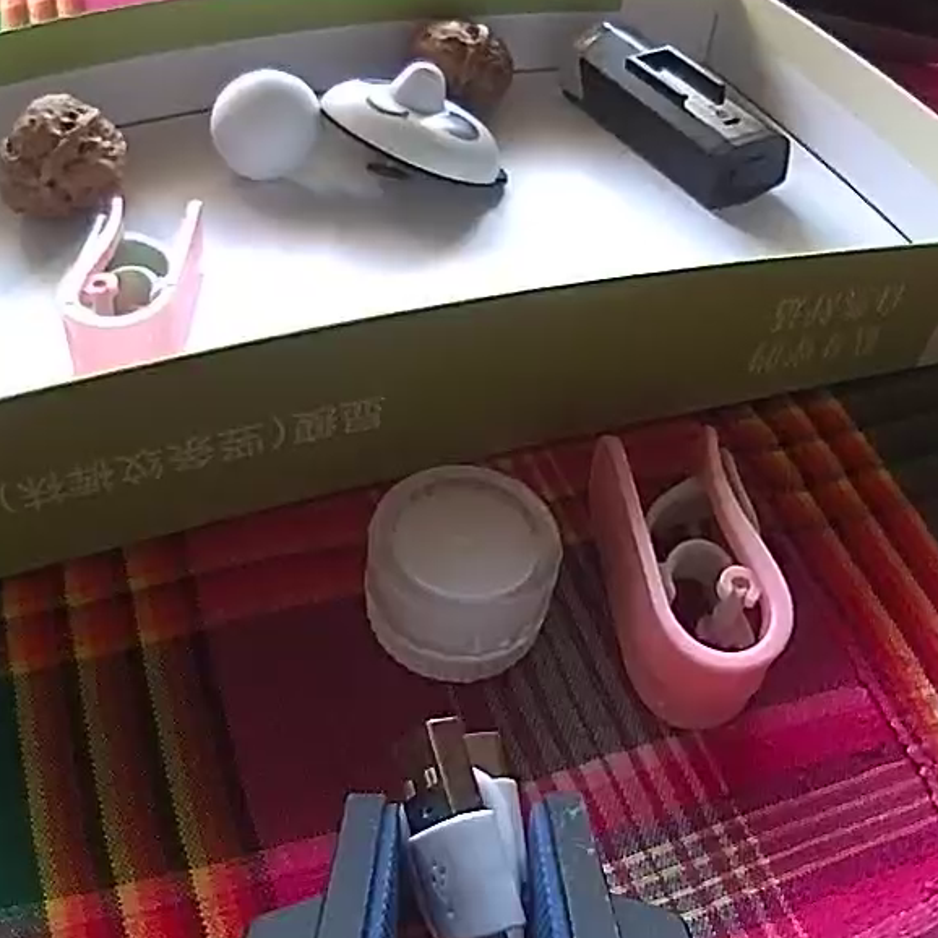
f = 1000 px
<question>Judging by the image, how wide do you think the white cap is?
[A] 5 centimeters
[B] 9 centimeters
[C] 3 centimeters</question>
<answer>[C]</answer>
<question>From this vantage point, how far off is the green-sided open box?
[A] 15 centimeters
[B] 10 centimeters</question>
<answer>[A]</answer>
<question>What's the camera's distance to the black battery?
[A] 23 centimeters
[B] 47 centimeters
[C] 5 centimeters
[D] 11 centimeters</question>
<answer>[A]</answer>
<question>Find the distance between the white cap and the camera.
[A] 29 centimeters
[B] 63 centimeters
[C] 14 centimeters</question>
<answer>[C]</answer>
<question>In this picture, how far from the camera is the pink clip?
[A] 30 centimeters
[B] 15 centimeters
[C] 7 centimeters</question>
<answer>[B]</answer>
